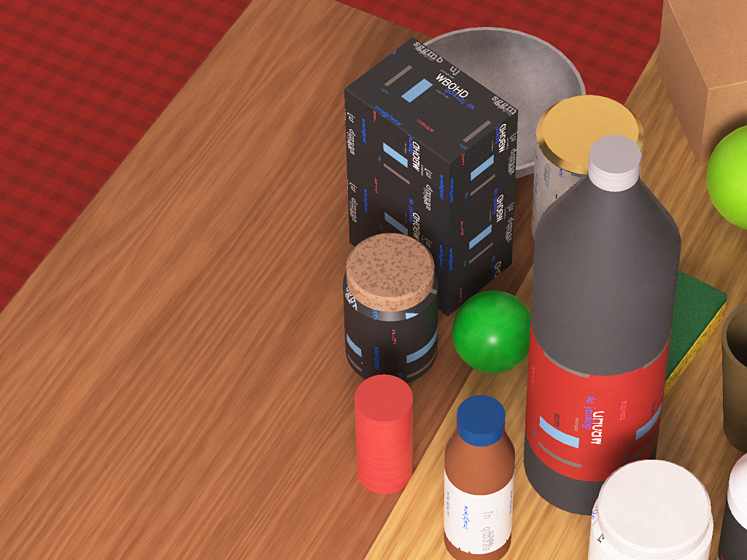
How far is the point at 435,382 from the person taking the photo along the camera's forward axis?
181.2cm

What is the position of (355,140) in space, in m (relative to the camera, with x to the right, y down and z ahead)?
(-0.012, -0.095, 1.794)

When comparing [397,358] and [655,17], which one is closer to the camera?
[397,358]

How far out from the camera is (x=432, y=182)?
68.94 inches

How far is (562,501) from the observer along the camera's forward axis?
5.689 feet

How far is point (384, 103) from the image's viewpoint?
1754 millimetres

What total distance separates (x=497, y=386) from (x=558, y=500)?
10.8 centimetres

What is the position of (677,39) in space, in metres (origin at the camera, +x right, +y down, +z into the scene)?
(0.221, -0.176, 1.915)

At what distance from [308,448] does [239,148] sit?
0.278 meters

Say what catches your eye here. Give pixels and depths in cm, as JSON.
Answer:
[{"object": "ball", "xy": [492, 332], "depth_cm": 177.1}]

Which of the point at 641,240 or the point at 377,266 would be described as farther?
the point at 377,266

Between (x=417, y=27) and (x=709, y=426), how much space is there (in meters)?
1.603

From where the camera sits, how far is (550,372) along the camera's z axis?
5.374ft

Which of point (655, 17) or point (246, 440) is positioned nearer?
point (246, 440)

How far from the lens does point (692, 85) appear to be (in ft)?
6.235

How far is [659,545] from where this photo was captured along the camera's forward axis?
1592mm

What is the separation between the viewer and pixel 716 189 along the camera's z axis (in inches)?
73.11

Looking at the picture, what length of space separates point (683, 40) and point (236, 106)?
0.339 meters
